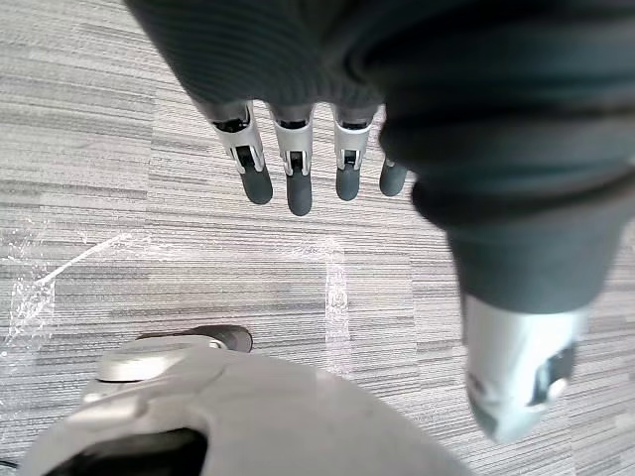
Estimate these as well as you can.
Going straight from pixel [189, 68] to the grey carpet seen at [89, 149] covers 57 cm.
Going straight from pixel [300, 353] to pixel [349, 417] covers 43 cm.
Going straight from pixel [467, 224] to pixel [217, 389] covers 18 cm.
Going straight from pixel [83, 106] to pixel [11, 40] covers 16 cm.
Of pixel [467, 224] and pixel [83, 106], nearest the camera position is pixel [467, 224].
